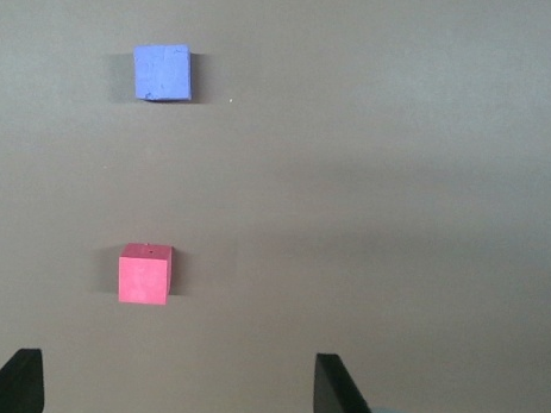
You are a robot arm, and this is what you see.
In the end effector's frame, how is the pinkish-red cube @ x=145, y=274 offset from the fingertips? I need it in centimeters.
6.8 to the left / 5.9 down / 40.2 forward
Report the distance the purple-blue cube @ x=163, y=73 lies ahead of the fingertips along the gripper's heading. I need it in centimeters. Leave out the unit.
37.8
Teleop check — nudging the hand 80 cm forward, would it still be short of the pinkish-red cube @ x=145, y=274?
no
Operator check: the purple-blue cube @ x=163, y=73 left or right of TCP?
left
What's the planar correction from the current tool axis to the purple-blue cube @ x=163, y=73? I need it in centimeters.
4.1 to the left / 18.0 up
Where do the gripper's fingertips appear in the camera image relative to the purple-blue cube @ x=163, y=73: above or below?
below
